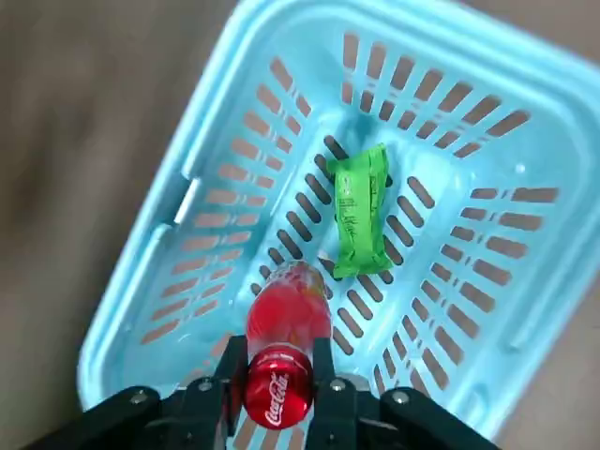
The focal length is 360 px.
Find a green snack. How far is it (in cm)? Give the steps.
Position in the image: (361, 175)
Edge pixels: (357, 156), (363, 273)
Apparent size = √((363 - 357)² + (273 - 156)²) = 117 px
Actual size ≈ 11.3 cm
Depth = focal length · actual size / apparent size = 360 · 11.3 / 117 = 34.8 cm
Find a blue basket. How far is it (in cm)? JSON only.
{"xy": [482, 112], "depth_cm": 23.8}
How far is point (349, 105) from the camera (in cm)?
34.5
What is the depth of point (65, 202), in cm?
42.2
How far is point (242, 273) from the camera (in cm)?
39.0
